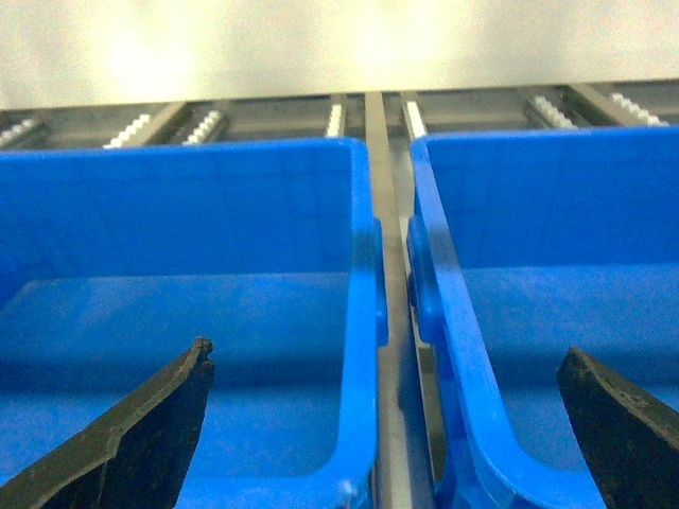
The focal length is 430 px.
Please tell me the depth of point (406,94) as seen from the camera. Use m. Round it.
around 0.98 m
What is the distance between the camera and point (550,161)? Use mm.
around 392 mm
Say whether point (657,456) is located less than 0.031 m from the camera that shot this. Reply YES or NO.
NO
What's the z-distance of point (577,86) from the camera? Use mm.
around 924 mm
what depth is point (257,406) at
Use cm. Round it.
around 37 cm
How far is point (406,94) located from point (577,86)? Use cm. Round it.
around 37 cm
